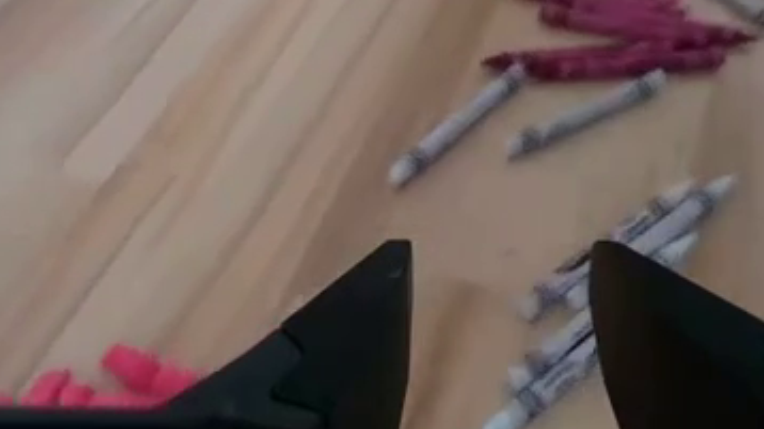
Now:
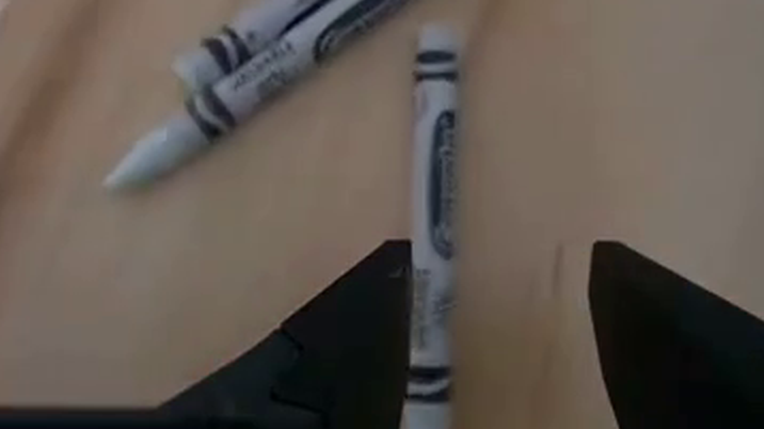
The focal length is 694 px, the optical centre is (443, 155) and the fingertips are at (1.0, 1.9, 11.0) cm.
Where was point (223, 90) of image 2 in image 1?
[537, 388]
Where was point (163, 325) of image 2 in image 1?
out of view
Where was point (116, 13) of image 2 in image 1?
[465, 340]
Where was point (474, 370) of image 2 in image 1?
out of view
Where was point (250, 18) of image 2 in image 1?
[547, 343]
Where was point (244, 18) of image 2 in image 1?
[544, 343]
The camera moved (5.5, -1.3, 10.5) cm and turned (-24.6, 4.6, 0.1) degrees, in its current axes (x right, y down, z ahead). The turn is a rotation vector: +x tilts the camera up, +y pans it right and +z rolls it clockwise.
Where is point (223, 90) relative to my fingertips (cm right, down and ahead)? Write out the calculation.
In image 1: (537, 388)
Lens distortion: small
With the camera's turn undone = (537, 388) rotated by (24.6, -4.6, -0.1) degrees = (477, 81)
Shift in x = 477 - 223 = 254 px
Pixels from centre = 477 - 443 = 34 px
Depth = (focal length * move right - pixels from centre * move ahead) / shift = (694 * 5.5 - 34 * 10.5) / 254 = (3817 - 357) / 254 = 3460 / 254 = 13.6 cm
Right of the camera = (x - centre x) * depth / focal length = (223 - 443) * 13.6 / 694 = -4.3 cm
Down from the camera = (y - centre y) * depth / focal length = (90 - 155) * 13.6 / 694 = -1.3 cm
Offset = (right, down, depth) - fingertips = (-4.3, -1.3, 13.6) - (1.0, 1.9, 11.0) = (-5.3, -3.2, 2.6) cm
Would closing now pinch that exact spot? no
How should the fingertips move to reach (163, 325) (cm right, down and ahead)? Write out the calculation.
In image 1: out of view, so can't triangulate
Depth by eye: about 12.8 cm
Right of the camera = (x - centre x) * depth / focal length = (163 - 443) * 12.8 / 694 = -5.2 cm
Down from the camera = (y - centre y) * depth / focal length = (325 - 155) * 12.8 / 694 = 3.1 cm
Offset = (right, down, depth) - fingertips = (-5.2, 3.1, 12.8) - (1.0, 1.9, 11.0) = (-6.2, 1.2, 1.8) cm
Would closing now pinch that exact spot? no
